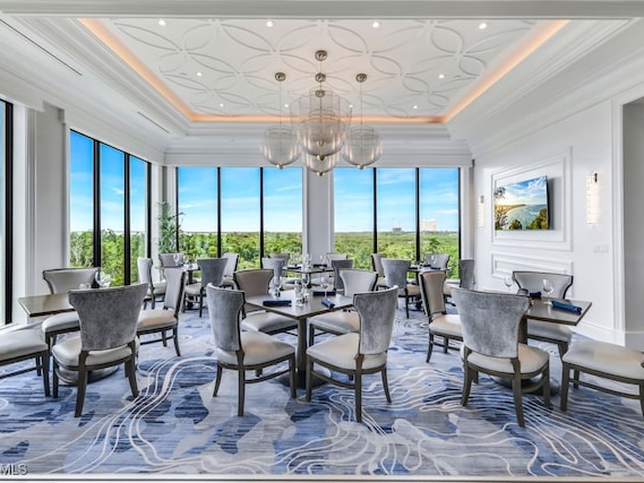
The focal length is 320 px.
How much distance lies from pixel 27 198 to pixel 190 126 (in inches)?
129

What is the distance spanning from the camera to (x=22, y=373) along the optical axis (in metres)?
2.92

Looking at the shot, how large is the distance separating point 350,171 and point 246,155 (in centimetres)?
263

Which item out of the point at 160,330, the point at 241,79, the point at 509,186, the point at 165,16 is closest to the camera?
the point at 165,16

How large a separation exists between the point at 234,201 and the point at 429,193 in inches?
196

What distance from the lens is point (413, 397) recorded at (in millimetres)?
2859

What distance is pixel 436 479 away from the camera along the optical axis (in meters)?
1.93

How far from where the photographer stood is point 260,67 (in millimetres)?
4429

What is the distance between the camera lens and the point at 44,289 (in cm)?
409

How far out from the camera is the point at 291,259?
21.3ft

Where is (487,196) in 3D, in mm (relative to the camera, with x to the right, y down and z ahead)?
(3684, -1011, 7215)

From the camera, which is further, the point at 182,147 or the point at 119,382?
the point at 182,147

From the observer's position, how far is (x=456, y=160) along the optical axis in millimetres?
7877

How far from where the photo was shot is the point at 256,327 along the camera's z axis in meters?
3.39

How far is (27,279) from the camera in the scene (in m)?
3.91

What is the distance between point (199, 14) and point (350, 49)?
6.27 feet

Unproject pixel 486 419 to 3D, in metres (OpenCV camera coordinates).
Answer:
(1.29, 1.40, 2.54)

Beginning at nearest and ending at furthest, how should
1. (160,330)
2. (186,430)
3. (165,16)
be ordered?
(186,430), (165,16), (160,330)

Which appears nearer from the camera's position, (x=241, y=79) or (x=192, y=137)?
(x=241, y=79)

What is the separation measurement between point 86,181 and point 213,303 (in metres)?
4.54

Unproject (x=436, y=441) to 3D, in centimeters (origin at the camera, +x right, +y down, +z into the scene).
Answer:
(81, 142, 227)

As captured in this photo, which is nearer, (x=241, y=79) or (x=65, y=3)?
(x=65, y=3)

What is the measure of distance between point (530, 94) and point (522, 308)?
156 inches
